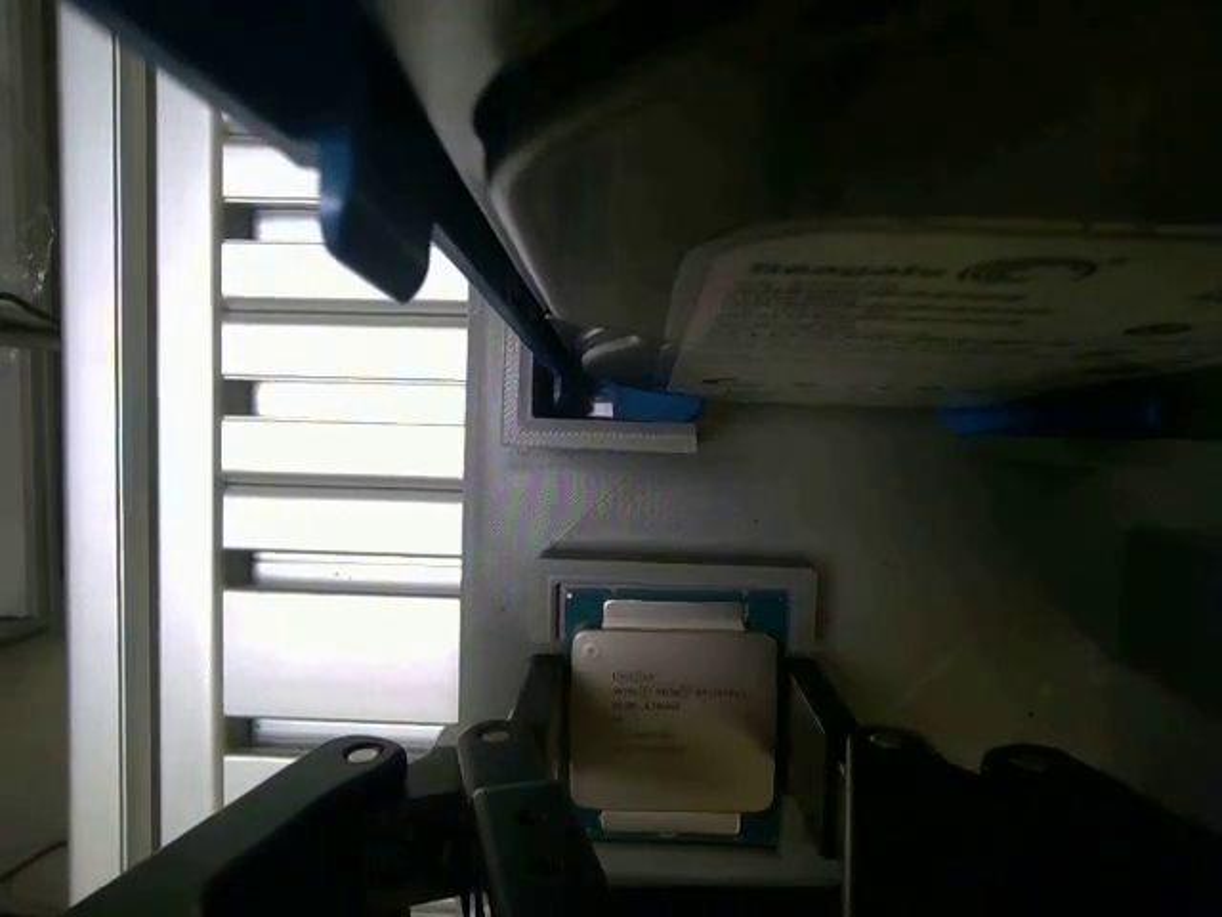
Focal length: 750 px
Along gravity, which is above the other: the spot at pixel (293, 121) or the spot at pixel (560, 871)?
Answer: It's the spot at pixel (293, 121).
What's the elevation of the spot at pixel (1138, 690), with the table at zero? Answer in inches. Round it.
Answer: It's 0 in up.
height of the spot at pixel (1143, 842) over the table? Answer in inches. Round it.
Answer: Its height is 3 in.
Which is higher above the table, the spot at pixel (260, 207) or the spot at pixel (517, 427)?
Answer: The spot at pixel (517, 427) is higher.
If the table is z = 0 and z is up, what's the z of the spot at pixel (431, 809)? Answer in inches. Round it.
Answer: Its height is 3 in.
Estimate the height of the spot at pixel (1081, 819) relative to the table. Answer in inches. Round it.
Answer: Its height is 3 in.
